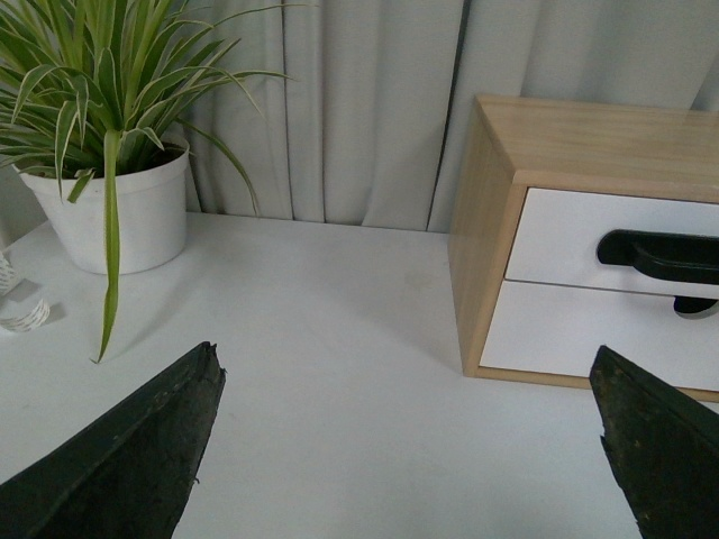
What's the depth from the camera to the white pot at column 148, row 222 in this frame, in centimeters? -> Somewhere near 52.1 centimeters.
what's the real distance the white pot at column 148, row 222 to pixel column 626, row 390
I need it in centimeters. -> Around 53.4 centimeters, point to point.
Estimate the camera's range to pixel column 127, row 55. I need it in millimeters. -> Its depth is about 436 millimeters.
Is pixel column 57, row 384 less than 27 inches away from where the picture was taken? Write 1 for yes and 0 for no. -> 1
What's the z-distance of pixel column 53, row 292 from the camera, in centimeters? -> I'd say 50.8 centimeters.
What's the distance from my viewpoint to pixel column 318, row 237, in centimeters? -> The camera is 65.6 centimeters from pixel column 318, row 237.
